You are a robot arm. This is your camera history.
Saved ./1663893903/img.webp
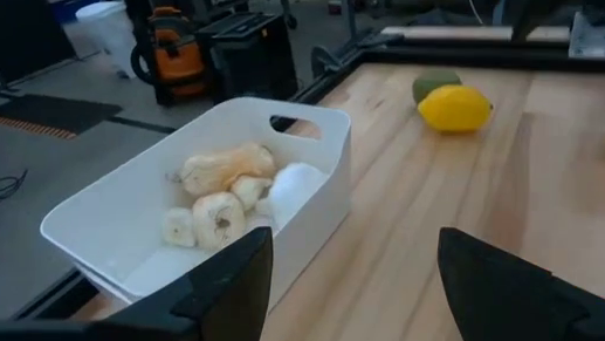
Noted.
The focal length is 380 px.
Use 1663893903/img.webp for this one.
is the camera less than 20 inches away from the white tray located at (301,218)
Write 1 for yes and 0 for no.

1

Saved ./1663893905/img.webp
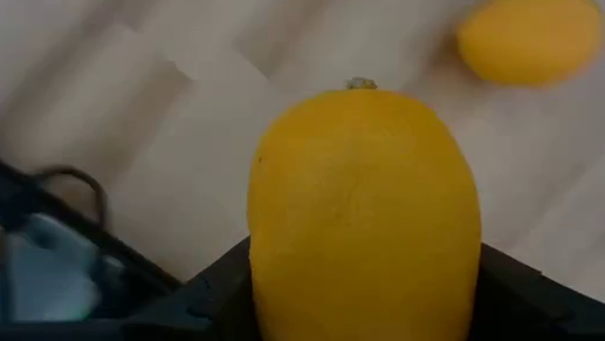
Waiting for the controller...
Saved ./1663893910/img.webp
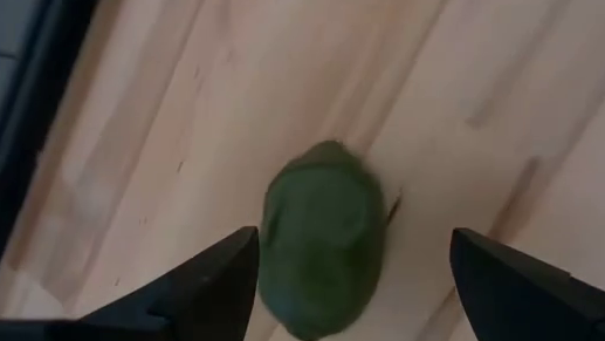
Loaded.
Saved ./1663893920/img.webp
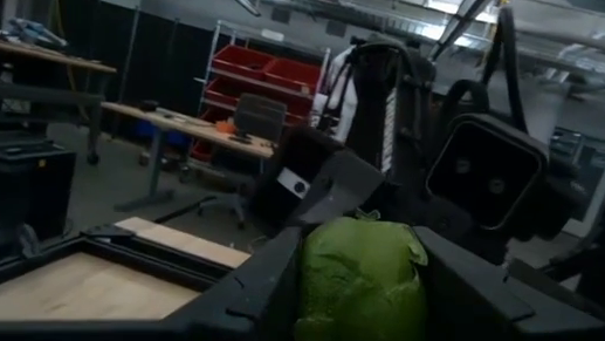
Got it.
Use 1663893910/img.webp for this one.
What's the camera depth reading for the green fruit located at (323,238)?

5.5 inches.

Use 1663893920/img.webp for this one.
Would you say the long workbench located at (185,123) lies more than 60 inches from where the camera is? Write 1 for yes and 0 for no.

1

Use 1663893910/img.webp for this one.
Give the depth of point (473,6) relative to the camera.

The depth is 6.1 inches.

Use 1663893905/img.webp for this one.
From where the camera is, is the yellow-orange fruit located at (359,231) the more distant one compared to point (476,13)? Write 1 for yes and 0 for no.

0

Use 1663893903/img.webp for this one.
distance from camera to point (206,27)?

96.5 inches or so.

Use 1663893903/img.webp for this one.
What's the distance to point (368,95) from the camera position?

19.9 inches from the camera.

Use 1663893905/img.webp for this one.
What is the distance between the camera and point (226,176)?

The camera is 9.1 inches from point (226,176).

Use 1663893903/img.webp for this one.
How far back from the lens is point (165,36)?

Roughly 105.0 inches.

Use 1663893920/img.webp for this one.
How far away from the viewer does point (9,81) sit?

About 129.4 inches.

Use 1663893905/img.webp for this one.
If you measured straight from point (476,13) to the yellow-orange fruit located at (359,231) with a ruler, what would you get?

About 7.2 inches.

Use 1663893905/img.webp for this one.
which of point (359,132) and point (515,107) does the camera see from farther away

That's point (515,107).

